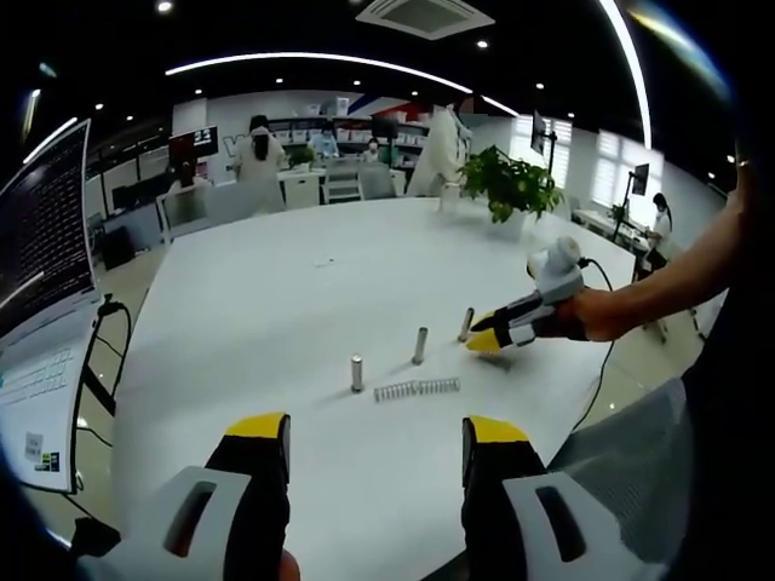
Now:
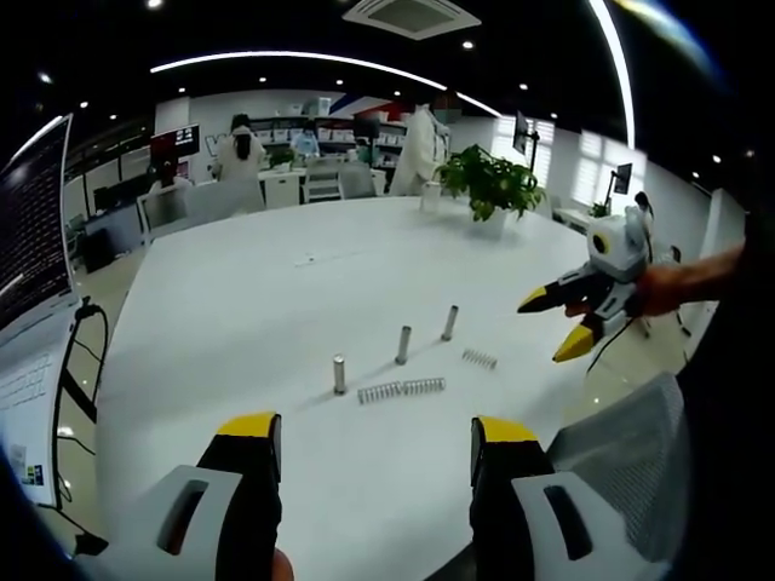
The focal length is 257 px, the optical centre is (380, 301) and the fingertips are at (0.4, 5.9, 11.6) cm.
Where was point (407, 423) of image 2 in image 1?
[421, 421]
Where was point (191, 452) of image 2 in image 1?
[204, 448]
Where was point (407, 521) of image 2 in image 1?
[414, 518]
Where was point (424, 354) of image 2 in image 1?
[440, 354]
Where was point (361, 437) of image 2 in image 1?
[375, 434]
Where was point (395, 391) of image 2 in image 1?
[410, 390]
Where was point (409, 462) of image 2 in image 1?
[421, 460]
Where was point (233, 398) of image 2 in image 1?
[250, 396]
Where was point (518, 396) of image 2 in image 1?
[531, 399]
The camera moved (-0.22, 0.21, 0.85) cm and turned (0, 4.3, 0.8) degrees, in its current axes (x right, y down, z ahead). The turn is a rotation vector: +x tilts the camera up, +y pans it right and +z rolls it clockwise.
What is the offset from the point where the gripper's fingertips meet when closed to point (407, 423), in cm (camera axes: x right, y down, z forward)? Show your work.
Match in image 1: (421, 421)
Lens distortion: small
Corrected for the turn = (421, 421) rotated by (0, -4.3, -0.8) degrees = (403, 419)
Shift in x = 403 - 407 = -4 px, too small to triangulate
Depth ~ 26.2 cm
Right of the camera ~ 3.0 cm
Down from the camera ~ 13.5 cm
From the fingertips = (right, down, depth) - fingertips = (3.0, 13.5, 26.2) - (0.4, 5.9, 11.6) = (2.6, 7.6, 14.6) cm
If I closed now, would that point be between the fingertips? no
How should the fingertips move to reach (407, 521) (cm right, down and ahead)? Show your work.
Match in image 1: (414, 518)
Lens distortion: too large to triangulate
Depth ~ 16.7 cm
Right of the camera ~ 2.4 cm
Down from the camera ~ 19.7 cm
From the fingertips = (right, down, depth) - fingertips = (2.4, 19.7, 16.7) - (0.4, 5.9, 11.6) = (2.0, 13.8, 5.1) cm
If I closed now, would that point be between the fingertips? no
